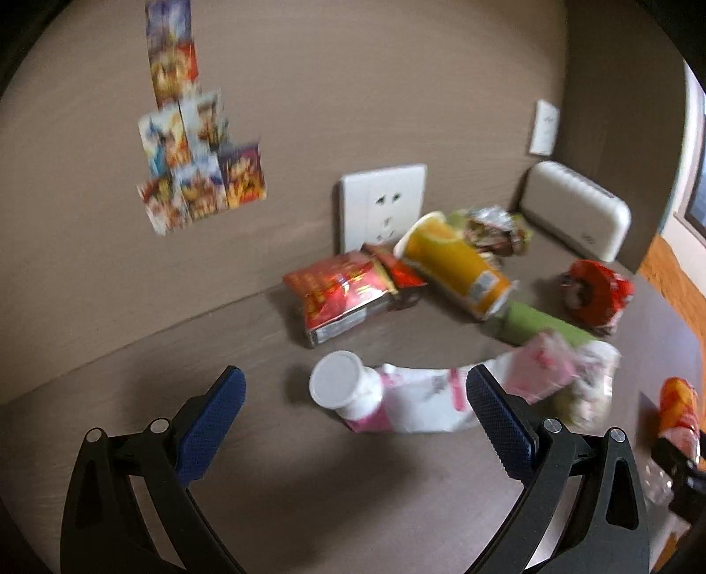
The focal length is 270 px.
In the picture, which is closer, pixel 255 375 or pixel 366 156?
pixel 255 375

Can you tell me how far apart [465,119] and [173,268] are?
29.1 centimetres

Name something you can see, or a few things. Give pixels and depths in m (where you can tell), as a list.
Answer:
- small white bottle (344, 389): 0.123 m
- yellow can (454, 270): 0.194 m
- red snack packet (344, 296): 0.175 m
- green sleeve (538, 327)

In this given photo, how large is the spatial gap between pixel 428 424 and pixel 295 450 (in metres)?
0.07

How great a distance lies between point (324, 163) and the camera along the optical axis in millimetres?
180

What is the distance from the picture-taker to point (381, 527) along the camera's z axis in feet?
0.33

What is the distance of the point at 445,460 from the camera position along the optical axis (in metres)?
0.13

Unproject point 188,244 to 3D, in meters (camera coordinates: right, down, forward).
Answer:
(-0.116, -0.036, 0.163)

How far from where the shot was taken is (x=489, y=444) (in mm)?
130

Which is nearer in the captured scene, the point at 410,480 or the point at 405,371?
the point at 410,480

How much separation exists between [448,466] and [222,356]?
16.5cm

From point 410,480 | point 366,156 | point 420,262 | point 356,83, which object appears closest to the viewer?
point 410,480

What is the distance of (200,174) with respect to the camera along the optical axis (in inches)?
5.47

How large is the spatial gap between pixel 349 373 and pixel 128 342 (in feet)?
0.66

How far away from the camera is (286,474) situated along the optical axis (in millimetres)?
121

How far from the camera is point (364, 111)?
0.17 metres

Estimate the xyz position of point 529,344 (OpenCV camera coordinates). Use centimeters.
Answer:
(11.1, 3.1, 14.4)

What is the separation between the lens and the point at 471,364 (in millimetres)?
172
